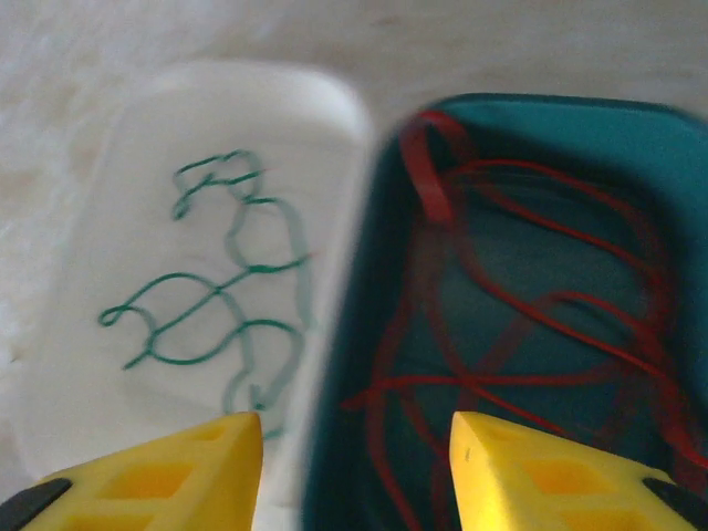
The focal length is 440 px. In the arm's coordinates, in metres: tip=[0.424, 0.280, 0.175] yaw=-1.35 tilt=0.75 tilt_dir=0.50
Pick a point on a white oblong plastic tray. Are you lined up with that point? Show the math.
White oblong plastic tray: pixel (82, 409)
Spot straight below the gripper: (426, 407)
Gap right in the image ~ -0.231 m
Gap up in the image ~ -0.002 m
Image right, in the arm's axes = (cos(yaw), sin(yaw)) = (cos(-1.35), sin(-1.35)) = (0.219, -0.976)
Image up, in the arm's axes = (-sin(yaw), cos(yaw)) = (0.976, 0.219)
Move = gap right * image right + gap up * image up = -0.231 * (0.219, -0.976) + (-0.002) * (0.976, 0.219) = (-0.053, 0.225) m
New position = tip + move = (0.424, 0.280) + (-0.053, 0.225) = (0.371, 0.505) m
Distance to move = sqrt((-0.053)**2 + 0.225**2) = 0.231 m
Lined up (within 0.02 m)? 0.231 >= 0.02, so no
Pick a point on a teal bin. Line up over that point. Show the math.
Teal bin: pixel (643, 152)
Spot straight below the gripper: (426, 407)
Gap right in the image ~ 0.110 m
Gap up in the image ~ 0.114 m
Image right, in the arm's axes = (cos(yaw), sin(yaw)) = (cos(-1.35), sin(-1.35)) = (0.219, -0.976)
Image up, in the arm's axes = (-sin(yaw), cos(yaw)) = (0.976, 0.219)
Move = gap right * image right + gap up * image up = 0.110 * (0.219, -0.976) + 0.114 * (0.976, 0.219) = (0.135, -0.082) m
New position = tip + move = (0.424, 0.280) + (0.135, -0.082) = (0.559, 0.198) m
Distance to move = sqrt(0.135**2 + (-0.082)**2) = 0.158 m
Lined up before moving (within 0.02 m)? 0.158 >= 0.02, so no
